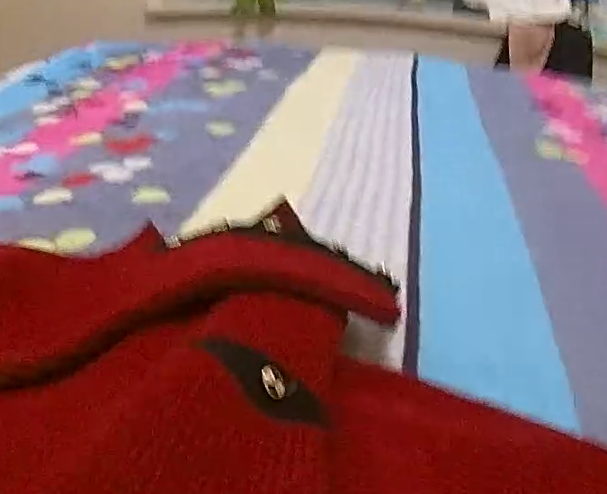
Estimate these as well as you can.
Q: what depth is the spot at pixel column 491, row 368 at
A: 16.0in
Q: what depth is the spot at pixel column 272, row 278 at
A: 14.5in
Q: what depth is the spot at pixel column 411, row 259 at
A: 21.3in
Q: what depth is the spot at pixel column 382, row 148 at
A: 31.8in
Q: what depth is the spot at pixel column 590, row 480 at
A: 11.4in
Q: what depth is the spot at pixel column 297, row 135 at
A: 33.0in
